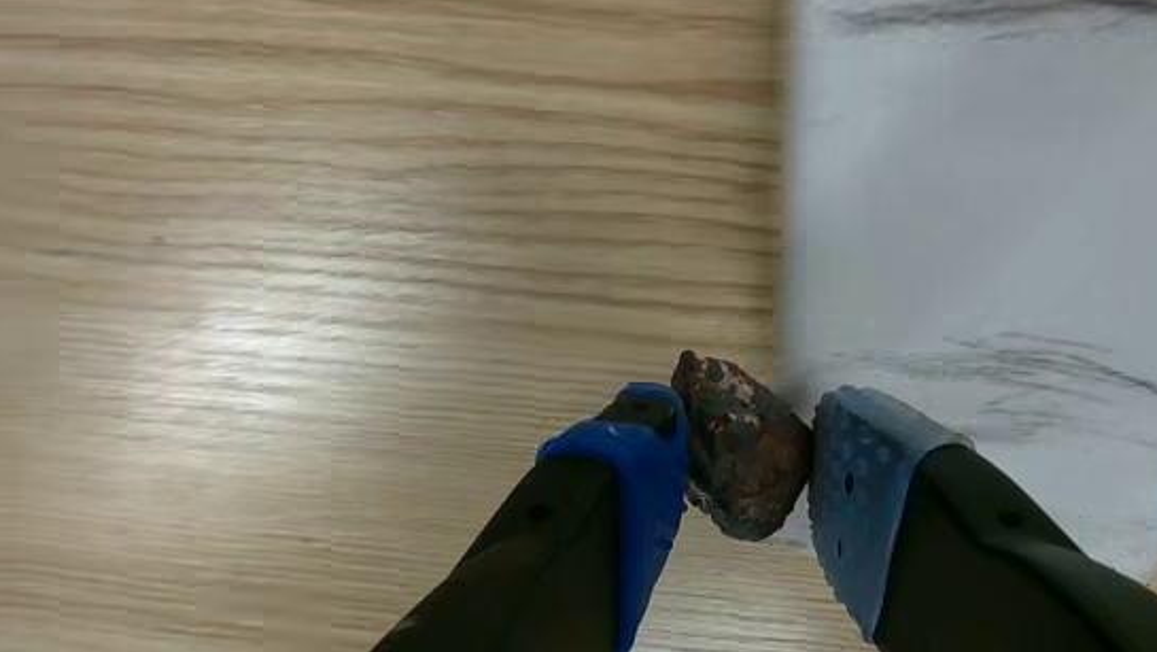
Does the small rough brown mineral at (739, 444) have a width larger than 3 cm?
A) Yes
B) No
B) No
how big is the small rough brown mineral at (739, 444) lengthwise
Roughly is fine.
3 cm.
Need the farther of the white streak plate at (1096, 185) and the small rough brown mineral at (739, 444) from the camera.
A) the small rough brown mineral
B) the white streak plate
A) the small rough brown mineral
